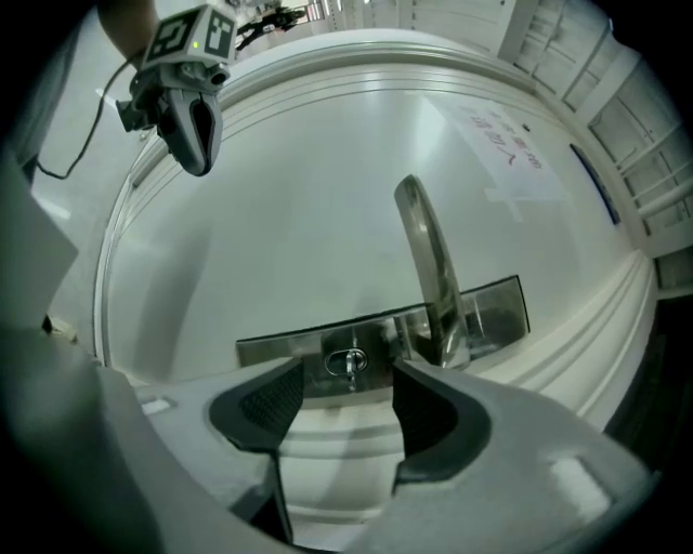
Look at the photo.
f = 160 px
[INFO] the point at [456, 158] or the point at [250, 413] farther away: The point at [456, 158]
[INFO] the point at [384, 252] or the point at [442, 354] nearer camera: The point at [442, 354]
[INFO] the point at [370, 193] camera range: 18.1 cm
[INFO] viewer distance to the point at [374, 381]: 13.2 cm
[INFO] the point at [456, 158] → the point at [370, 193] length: 14.4 cm
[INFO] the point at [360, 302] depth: 15.7 cm
